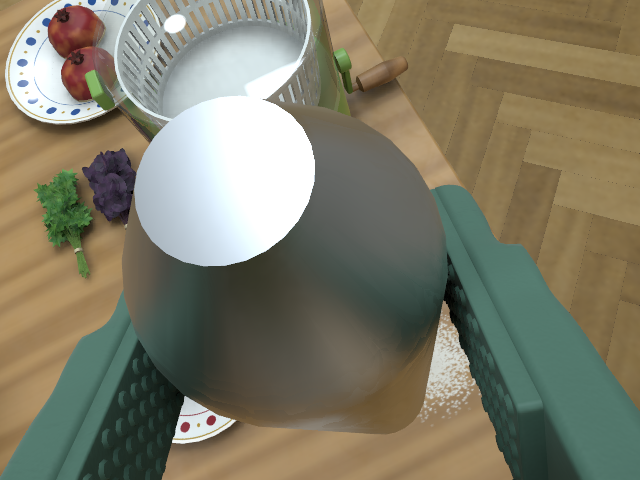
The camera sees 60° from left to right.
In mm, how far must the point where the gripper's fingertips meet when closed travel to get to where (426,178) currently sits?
535

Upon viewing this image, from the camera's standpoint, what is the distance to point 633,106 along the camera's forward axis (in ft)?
5.355

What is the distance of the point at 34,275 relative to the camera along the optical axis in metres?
0.703

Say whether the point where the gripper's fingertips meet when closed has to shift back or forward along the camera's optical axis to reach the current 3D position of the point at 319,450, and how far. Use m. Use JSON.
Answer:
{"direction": "forward", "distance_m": 0.428}

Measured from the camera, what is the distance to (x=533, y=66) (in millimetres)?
1733

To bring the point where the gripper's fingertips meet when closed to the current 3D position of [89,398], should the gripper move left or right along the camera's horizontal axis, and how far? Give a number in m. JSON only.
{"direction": "left", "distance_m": 0.035}

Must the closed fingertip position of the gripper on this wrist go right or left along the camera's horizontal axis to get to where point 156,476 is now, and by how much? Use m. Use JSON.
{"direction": "left", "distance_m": 0.026}

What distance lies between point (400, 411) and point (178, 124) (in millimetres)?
130

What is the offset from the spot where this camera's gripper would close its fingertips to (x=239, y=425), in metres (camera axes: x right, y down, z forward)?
(-0.083, 0.199, 0.450)

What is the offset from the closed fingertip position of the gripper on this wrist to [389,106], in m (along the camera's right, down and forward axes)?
(0.091, -0.169, 0.556)

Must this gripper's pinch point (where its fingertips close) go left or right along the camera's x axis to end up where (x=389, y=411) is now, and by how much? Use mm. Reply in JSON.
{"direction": "right", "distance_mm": 21}

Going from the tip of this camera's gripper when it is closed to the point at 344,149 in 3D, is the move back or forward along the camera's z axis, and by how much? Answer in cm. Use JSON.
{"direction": "back", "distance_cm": 6.9}

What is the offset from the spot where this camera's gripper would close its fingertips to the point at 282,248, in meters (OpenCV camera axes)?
(-0.001, 0.001, -0.079)

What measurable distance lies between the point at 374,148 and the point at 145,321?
0.045 m

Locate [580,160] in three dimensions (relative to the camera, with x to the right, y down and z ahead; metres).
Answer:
(0.753, -0.230, 1.602)

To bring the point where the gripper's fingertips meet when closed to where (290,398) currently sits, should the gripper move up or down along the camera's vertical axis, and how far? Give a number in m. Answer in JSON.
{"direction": "down", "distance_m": 0.024}

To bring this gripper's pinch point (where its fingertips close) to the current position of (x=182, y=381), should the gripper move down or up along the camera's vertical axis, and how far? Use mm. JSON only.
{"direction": "down", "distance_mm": 22}

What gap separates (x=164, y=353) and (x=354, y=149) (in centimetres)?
4.3

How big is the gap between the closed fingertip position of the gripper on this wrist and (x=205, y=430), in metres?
0.498

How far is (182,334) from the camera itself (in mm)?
79
